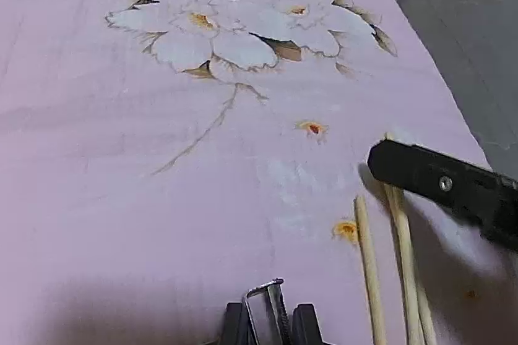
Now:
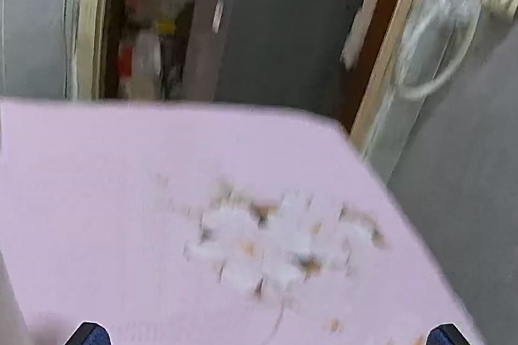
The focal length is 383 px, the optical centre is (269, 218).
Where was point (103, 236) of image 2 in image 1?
[2, 6]
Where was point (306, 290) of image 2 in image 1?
[275, 75]
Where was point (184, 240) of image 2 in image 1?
[111, 4]
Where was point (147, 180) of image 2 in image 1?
out of view
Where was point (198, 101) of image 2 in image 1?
out of view
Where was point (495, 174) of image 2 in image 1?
[507, 34]
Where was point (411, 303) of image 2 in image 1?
[422, 124]
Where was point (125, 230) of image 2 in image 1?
out of view
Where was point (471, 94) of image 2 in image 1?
out of view
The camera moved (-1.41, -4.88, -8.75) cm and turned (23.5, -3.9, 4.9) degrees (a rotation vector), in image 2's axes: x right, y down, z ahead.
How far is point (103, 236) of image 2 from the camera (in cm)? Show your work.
Same point in image 1: (2, 6)
Lens distortion: too large to triangulate
Depth ≈ 27.8 cm
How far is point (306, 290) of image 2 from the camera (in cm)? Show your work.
Same point in image 1: (275, 75)
Lens distortion: too large to triangulate
Depth ≈ 28.7 cm
